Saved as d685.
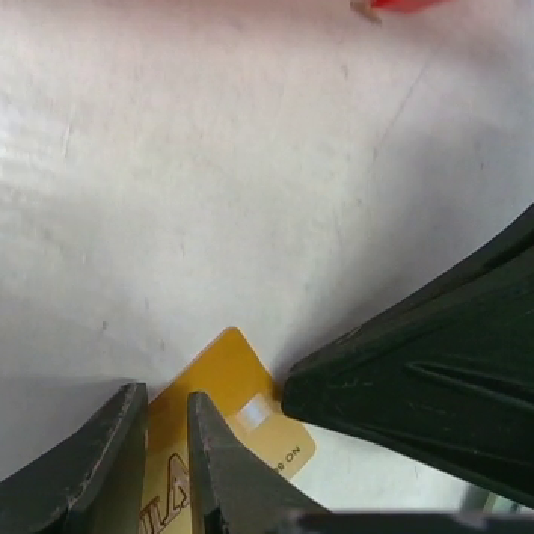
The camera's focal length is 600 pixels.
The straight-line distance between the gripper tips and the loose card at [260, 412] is 1.4 in.
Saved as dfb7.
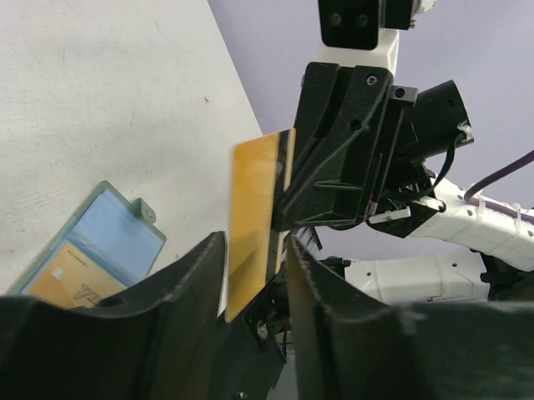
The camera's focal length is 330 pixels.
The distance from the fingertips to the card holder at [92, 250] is 9.5 in.
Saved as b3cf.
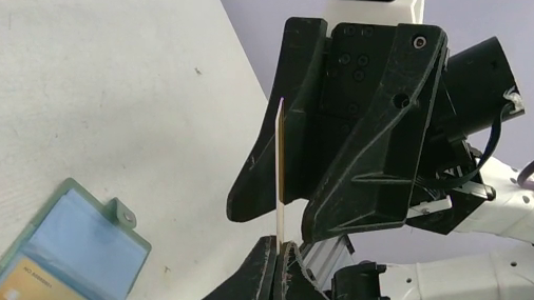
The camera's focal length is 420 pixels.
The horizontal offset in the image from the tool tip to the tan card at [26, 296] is 7.4 in to the left.
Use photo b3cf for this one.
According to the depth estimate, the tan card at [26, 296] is 11.7 in from the camera.
